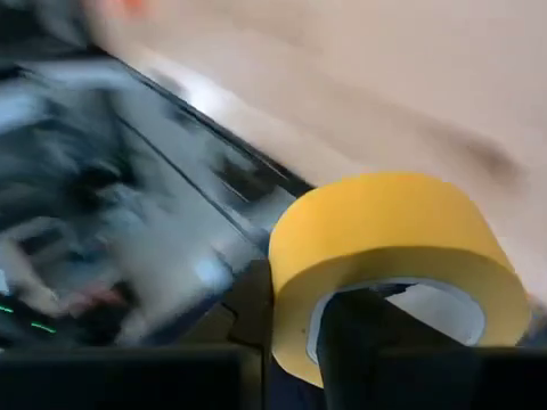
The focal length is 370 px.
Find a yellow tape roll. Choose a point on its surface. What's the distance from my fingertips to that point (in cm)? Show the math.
Where the fingertips would meet: pixel (287, 271), depth ≈ 10.9 cm
Yellow tape roll: pixel (381, 227), depth ≈ 7.6 cm
Ahead = object depth − fingertip depth = 7.6 − 10.9 = -3.3 cm
Right of the fingertips ≈ 1.6 cm
Down from the fingertips ≈ -1.5 cm
Total distance = √(ahead² + right² + down²) = √((-3.3)² + 1.6² + (-1.5)²) = 4.0 cm
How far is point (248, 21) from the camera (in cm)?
27.1
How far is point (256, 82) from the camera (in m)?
0.30
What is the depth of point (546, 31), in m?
0.14
